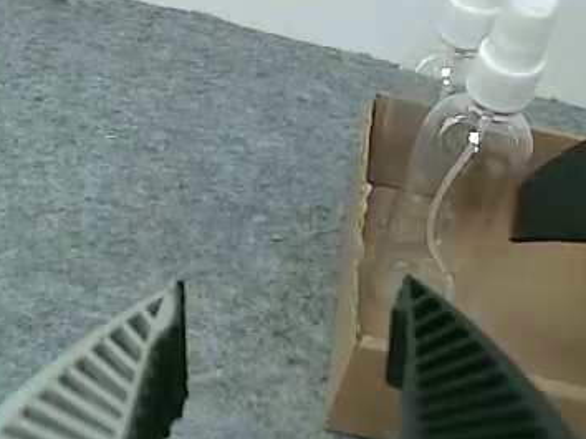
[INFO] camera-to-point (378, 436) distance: 27 cm
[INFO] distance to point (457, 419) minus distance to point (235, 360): -19 cm
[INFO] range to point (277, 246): 34 cm
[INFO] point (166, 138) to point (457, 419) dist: 30 cm
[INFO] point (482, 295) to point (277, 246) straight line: 9 cm
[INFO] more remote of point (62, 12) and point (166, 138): point (62, 12)
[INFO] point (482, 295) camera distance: 34 cm
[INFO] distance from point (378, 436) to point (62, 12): 32 cm
